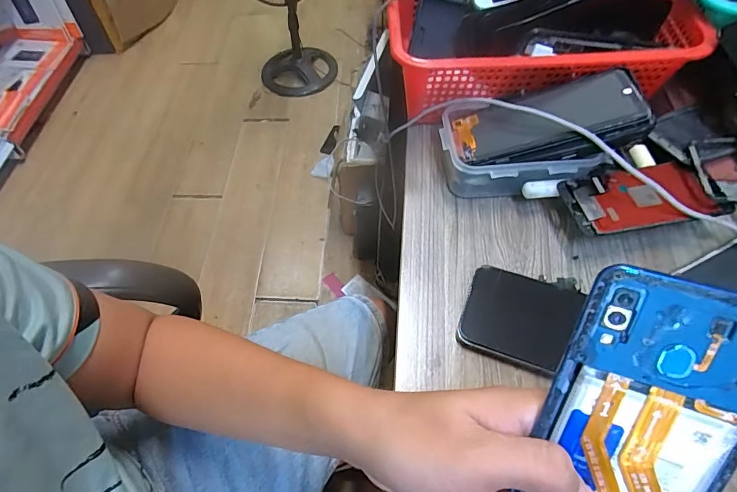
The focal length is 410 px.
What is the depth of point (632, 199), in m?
0.360
